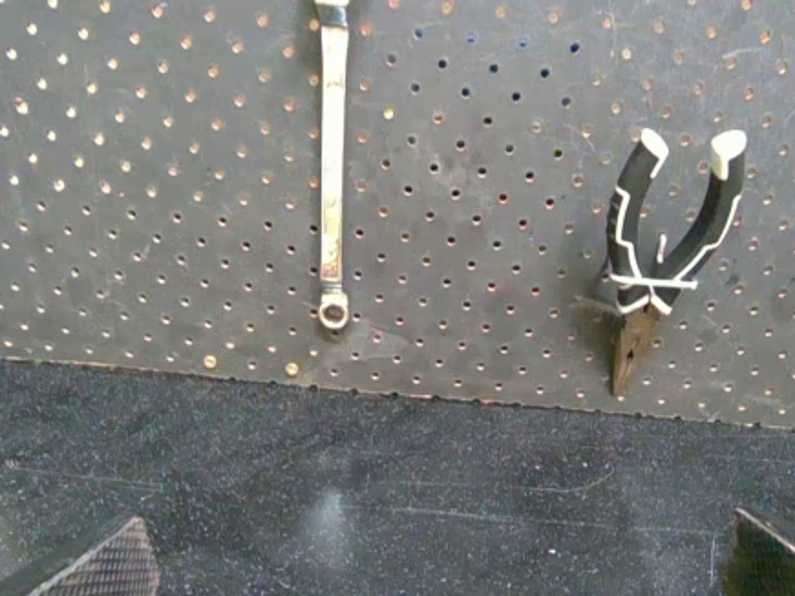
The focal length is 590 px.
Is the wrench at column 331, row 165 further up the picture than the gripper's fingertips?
yes
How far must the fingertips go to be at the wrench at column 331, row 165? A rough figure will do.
approximately 25 cm
